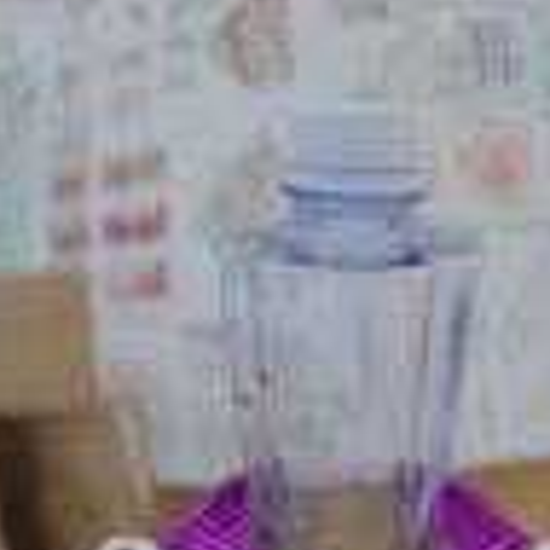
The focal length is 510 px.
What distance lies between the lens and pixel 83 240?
54.4cm

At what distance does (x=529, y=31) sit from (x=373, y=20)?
173mm

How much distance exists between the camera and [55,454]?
0.372 m

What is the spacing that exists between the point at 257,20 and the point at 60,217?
316mm

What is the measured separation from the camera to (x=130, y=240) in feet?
1.738

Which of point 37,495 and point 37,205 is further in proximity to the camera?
point 37,205

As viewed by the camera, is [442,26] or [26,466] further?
[442,26]

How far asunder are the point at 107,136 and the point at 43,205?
115 mm

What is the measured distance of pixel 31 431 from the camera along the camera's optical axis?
1.243ft

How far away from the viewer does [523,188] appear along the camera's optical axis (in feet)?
1.482

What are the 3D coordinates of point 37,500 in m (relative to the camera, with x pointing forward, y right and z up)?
(0.381, -0.217, -0.197)

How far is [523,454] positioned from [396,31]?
460 mm

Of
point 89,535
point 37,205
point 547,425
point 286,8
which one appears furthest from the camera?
point 37,205

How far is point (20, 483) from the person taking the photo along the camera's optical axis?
0.387 metres

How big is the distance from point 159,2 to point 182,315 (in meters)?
0.375

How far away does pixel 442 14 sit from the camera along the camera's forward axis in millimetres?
475

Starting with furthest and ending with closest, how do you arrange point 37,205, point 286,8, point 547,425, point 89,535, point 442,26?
point 37,205, point 286,8, point 442,26, point 547,425, point 89,535

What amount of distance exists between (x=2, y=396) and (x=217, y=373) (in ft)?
0.719

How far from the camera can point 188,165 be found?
1.705 feet

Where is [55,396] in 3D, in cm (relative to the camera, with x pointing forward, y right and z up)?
(35.0, -16.8, -9.0)

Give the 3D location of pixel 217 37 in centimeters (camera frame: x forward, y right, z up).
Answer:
(52.4, -7.1, 26.5)

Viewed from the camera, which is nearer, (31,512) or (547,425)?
(31,512)

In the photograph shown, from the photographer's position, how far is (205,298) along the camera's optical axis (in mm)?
506
